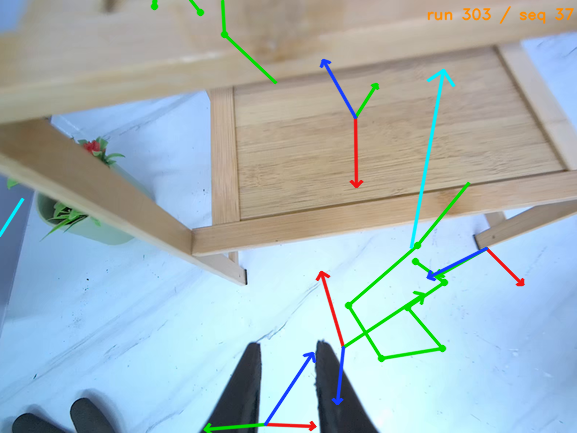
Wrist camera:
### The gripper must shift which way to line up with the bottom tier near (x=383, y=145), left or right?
The bottom tier near (x=383, y=145)? right.

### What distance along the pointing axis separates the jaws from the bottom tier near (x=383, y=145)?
About 0.153 metres.

